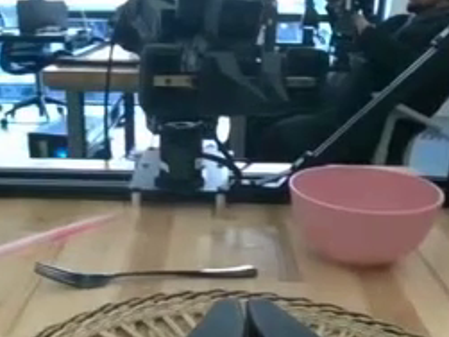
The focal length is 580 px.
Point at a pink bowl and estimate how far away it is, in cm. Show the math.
Pixel: (338, 212)
Opposite edges: (294, 215), (435, 215)
Size in pixels = 435 - 294 = 141 px
Real size ≈ 13.1 cm
Depth = focal length · real size / size in pixels = 580 · 13.1 / 141 = 53.9 cm
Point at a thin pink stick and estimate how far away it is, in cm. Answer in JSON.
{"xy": [84, 224], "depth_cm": 67.0}
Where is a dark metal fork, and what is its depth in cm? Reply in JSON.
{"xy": [76, 278], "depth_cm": 54.3}
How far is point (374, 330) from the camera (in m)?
0.464
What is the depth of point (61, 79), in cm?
191.9
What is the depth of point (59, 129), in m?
2.552
